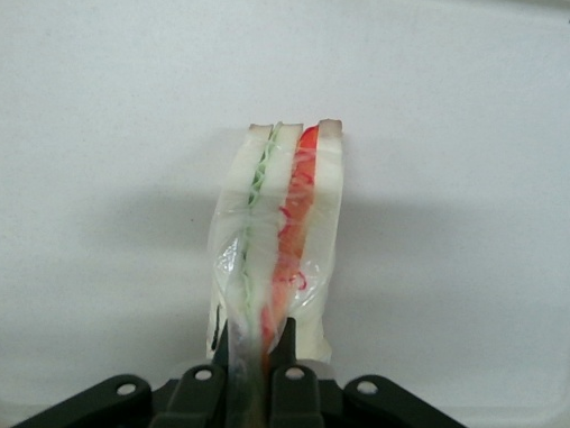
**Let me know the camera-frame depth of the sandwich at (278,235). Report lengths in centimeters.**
15 cm

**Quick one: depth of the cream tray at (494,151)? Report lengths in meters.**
0.24 m

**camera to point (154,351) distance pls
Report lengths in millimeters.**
246 mm

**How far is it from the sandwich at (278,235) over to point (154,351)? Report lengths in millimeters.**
138 mm

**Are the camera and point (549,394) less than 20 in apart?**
yep

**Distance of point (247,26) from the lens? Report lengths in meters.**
0.22 m

